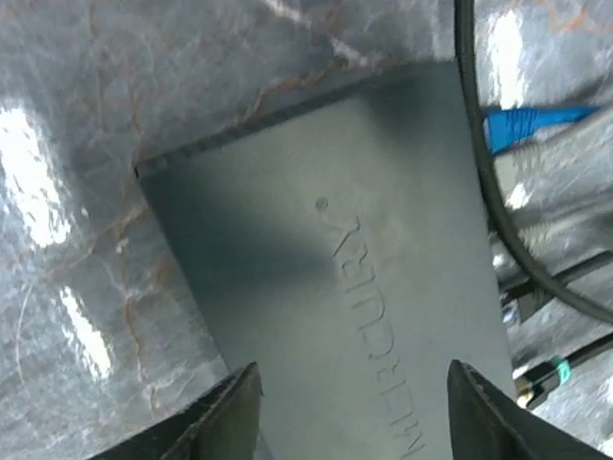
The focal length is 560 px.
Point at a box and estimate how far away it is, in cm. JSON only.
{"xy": [322, 264], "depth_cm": 17.6}
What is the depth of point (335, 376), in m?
0.194
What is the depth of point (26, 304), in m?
0.171
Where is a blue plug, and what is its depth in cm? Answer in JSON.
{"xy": [520, 126], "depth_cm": 19.8}
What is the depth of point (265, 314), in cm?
17.4
